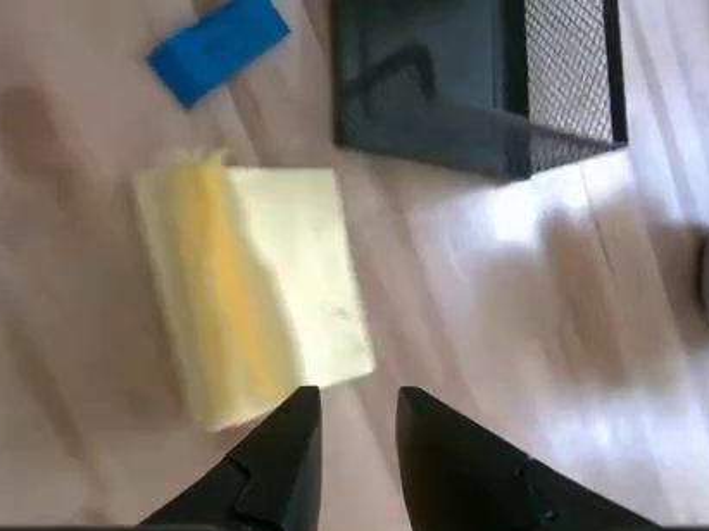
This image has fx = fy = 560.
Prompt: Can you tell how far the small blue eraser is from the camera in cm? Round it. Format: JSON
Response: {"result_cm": 18}

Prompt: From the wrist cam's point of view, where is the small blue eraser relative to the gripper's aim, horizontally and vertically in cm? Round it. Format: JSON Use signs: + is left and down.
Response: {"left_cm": 5, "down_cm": -7}

